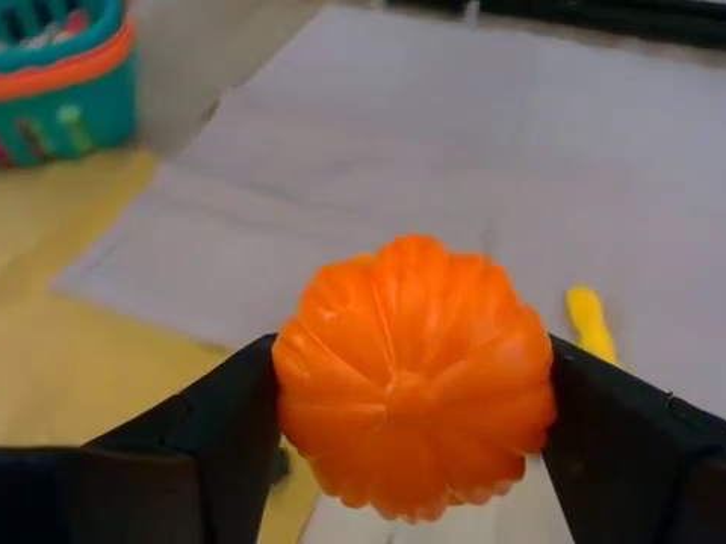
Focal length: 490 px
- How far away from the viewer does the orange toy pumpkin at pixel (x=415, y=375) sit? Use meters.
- 0.075 meters
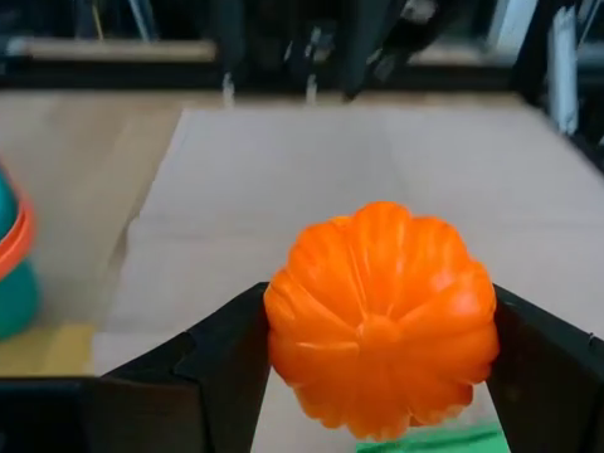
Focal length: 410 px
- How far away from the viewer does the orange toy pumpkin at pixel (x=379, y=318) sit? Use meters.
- 0.074 meters
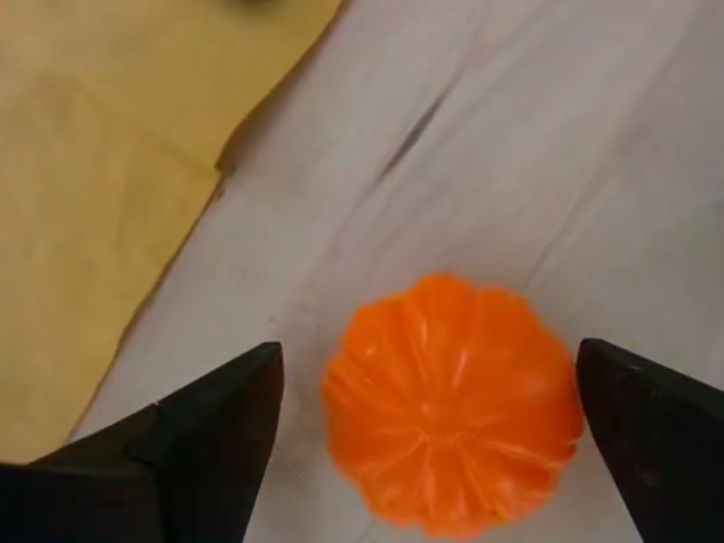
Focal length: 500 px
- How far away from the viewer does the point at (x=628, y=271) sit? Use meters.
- 0.108 meters
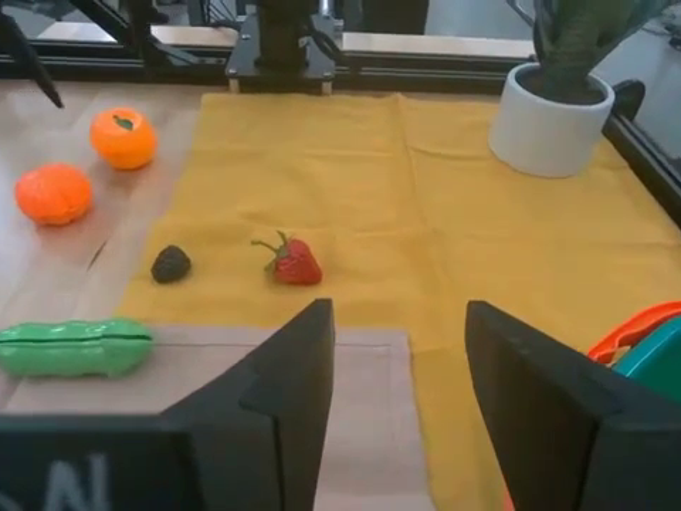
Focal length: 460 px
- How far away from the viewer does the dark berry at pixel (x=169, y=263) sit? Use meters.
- 0.324 meters
